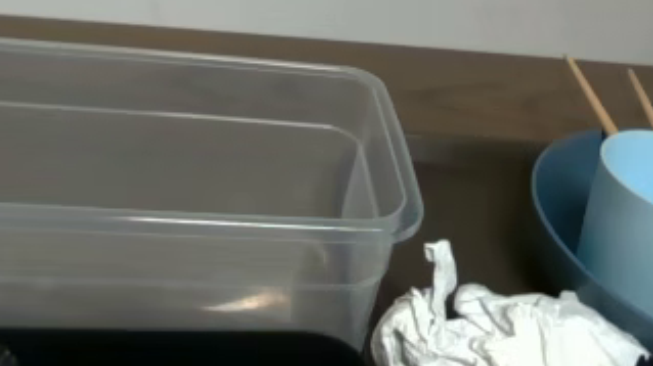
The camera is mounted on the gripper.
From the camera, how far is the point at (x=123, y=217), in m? That's 0.22 m.
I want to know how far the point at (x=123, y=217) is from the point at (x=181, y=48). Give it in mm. That's roughly 364 mm.
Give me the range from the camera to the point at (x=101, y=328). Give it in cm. Looks like 25 cm.
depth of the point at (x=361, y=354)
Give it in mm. The depth is 260 mm.
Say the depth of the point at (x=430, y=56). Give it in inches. Approximately 24 in.
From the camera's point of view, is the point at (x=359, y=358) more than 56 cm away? no
